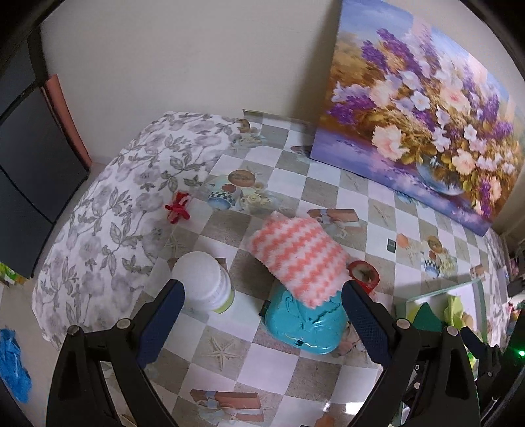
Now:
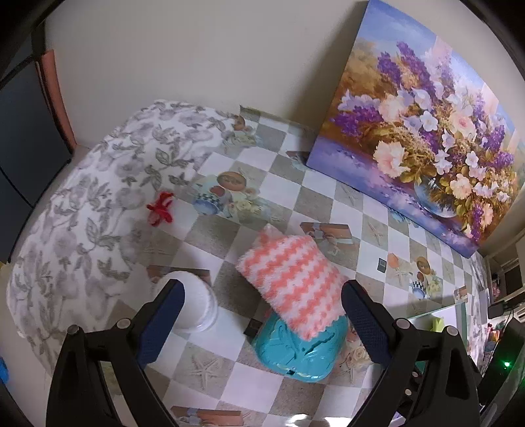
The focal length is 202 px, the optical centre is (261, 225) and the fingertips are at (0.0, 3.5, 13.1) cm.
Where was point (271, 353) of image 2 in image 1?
[279, 324]
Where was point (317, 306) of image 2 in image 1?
[319, 276]
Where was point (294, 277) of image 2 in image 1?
[297, 251]
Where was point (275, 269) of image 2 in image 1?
[279, 245]
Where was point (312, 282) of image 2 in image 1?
[315, 256]
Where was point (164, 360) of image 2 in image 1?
[183, 344]
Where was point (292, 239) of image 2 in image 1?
[295, 220]
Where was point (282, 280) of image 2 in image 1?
[285, 254]
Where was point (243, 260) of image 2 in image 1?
[251, 240]
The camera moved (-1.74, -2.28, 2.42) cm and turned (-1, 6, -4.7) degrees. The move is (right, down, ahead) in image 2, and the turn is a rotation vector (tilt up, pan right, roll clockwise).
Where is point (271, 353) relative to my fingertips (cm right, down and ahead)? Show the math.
Same point in image 1: (279, 324)
Lens distortion: too large to triangulate
Depth ≈ 15.1 cm
Right of the camera ≈ 0.9 cm
Down from the camera ≈ 11.2 cm
Offset = (right, down, depth) − fingertips = (0.9, 11.2, 15.1) − (0.0, 3.5, 13.1) = (0.9, 7.7, 2.0) cm
Between the fingers? no
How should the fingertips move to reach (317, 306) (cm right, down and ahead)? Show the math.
Same point in image 1: (319, 276)
Lens distortion: too large to triangulate
Depth ≈ 16.3 cm
Right of the camera ≈ 4.9 cm
Down from the camera ≈ 7.2 cm
Offset = (right, down, depth) − fingertips = (4.9, 7.2, 16.3) − (0.0, 3.5, 13.1) = (4.9, 3.7, 3.2) cm
Between the fingers? no
